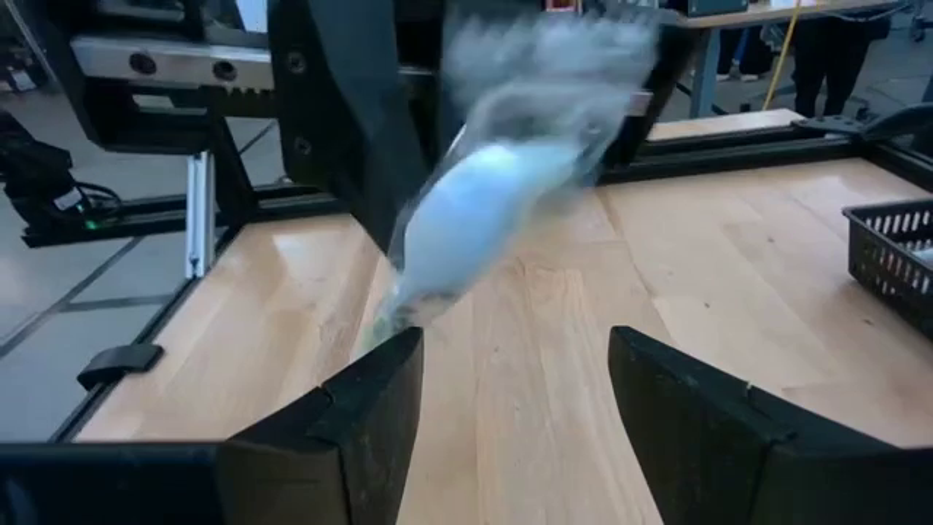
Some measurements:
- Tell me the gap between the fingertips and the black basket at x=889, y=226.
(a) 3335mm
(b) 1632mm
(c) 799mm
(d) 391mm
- (d)
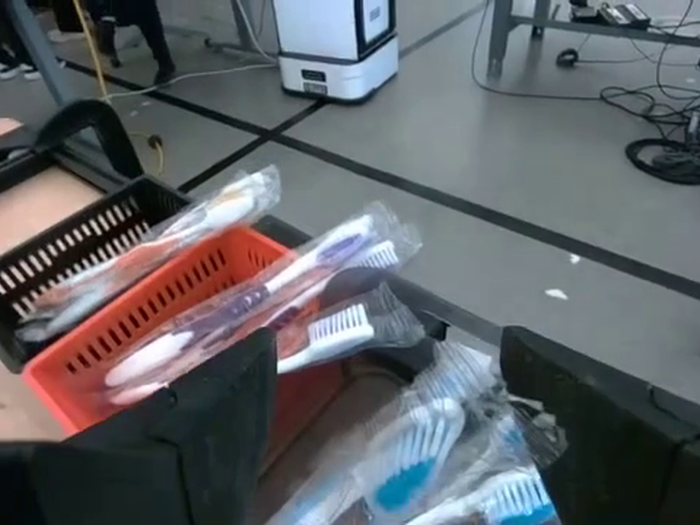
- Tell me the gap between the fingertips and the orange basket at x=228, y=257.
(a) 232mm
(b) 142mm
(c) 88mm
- (a)
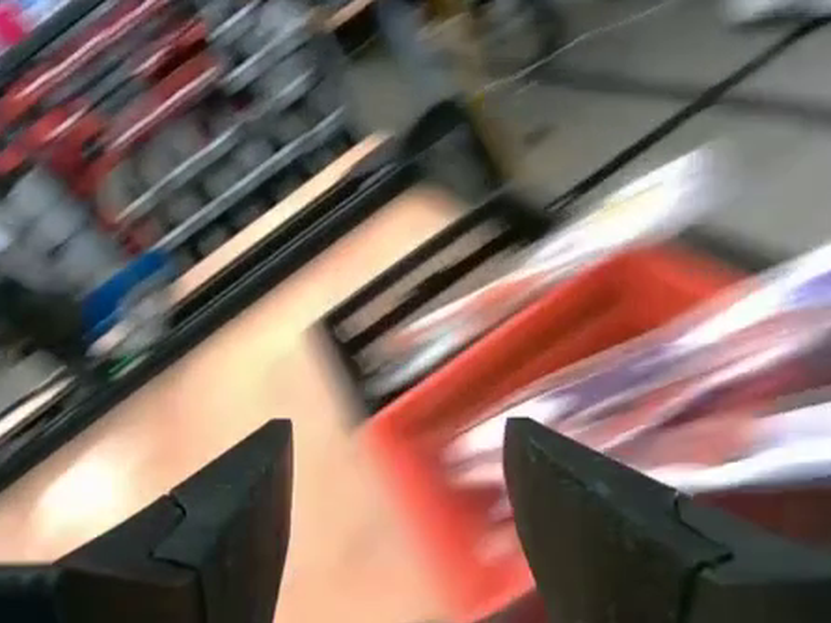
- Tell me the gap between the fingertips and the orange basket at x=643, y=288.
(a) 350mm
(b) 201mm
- (b)
